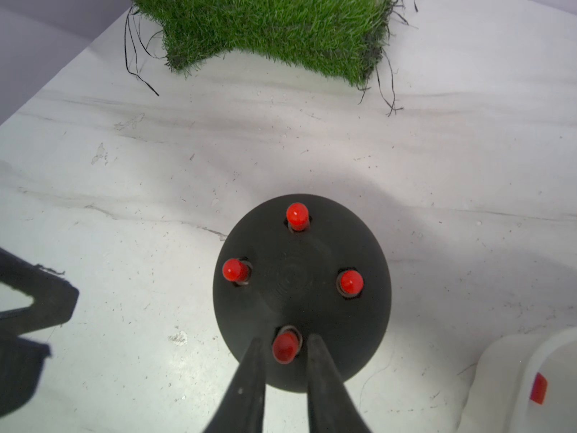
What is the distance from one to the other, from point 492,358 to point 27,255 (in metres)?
0.463

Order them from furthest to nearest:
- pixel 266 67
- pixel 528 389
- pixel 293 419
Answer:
pixel 266 67
pixel 293 419
pixel 528 389

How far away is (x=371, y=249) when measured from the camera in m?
0.140

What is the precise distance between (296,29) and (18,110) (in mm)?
423

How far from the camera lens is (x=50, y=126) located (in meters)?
0.330

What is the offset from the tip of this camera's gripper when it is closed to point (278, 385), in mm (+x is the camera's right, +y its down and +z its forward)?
(-4, 36, 37)

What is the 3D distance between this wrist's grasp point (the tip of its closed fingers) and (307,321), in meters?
0.025

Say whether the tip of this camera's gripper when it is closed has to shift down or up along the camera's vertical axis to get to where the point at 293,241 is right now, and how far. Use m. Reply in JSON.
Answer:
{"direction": "up", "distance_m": 0.036}

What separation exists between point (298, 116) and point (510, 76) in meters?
0.238

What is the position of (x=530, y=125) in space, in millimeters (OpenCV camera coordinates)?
(248, -88, 253)

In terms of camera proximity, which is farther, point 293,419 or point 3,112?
point 3,112

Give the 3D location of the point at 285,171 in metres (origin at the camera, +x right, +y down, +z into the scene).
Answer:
(-0.004, -0.046, 0.269)

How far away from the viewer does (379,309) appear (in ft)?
0.431

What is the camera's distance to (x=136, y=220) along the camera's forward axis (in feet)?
0.892

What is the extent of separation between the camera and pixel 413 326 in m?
0.213

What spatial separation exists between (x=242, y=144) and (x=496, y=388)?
11.38 inches

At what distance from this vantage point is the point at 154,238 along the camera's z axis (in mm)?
263

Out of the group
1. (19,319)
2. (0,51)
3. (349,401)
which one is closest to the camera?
(349,401)

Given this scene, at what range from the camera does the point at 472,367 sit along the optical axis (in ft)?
0.660

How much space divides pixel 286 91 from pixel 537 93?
27.2 centimetres

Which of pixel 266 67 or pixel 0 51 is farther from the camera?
pixel 0 51

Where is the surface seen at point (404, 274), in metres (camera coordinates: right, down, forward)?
(0.106, 0.049, 0.226)

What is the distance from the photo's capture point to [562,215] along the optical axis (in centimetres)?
22.6

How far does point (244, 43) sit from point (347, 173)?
206mm

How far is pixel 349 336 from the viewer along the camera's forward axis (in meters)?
0.123

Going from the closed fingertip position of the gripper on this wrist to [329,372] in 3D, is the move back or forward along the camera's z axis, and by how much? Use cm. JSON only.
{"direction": "back", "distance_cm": 2.2}

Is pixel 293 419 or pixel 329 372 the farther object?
pixel 293 419
